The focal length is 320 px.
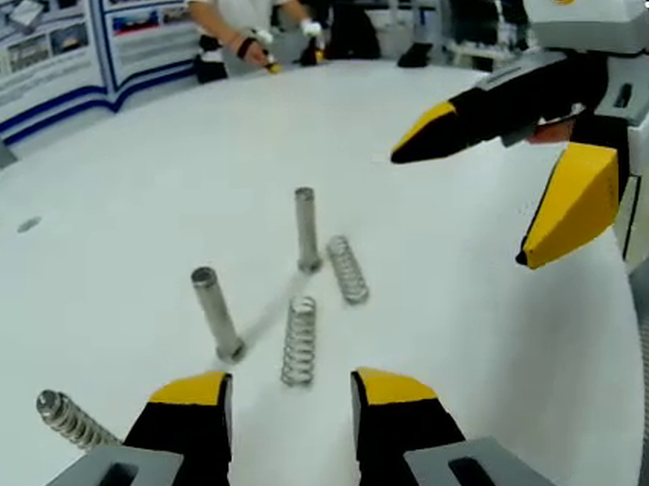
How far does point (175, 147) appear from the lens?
462 millimetres

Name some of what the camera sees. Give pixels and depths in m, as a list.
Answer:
- spring-covered pin [73,418]: 0.081 m

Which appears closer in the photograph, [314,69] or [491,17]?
[314,69]

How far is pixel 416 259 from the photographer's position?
8.87 inches

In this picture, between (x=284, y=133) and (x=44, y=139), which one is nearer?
(x=284, y=133)

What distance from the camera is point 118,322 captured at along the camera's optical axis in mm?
178

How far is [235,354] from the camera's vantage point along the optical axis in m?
0.163

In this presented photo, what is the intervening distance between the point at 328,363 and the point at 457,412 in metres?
0.072

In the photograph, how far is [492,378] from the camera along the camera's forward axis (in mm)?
144

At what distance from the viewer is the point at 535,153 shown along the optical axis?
1.297 ft

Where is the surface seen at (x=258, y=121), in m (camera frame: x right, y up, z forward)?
(-0.117, 0.220, 0.545)

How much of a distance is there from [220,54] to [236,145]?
3.574ft

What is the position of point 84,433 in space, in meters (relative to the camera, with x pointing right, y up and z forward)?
(-0.092, -0.080, 0.085)

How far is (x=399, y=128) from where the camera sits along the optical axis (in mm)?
474

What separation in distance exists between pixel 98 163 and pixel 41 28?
176.4 cm

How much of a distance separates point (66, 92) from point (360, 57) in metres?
2.055

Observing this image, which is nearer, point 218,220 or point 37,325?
point 37,325

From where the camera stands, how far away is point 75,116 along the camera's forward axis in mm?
1484
